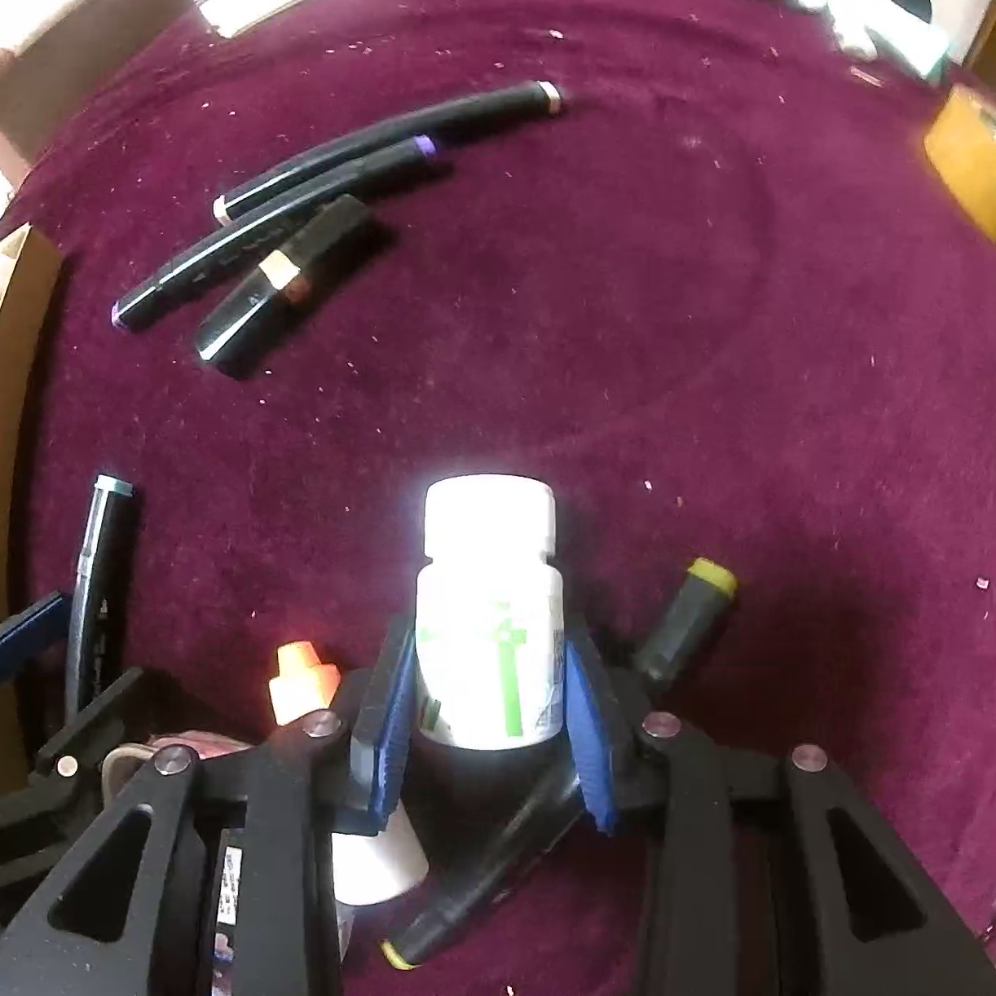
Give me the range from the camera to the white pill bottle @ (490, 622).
9.4 cm.
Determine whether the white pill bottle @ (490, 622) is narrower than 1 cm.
No.
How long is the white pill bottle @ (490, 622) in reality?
5.6 cm.
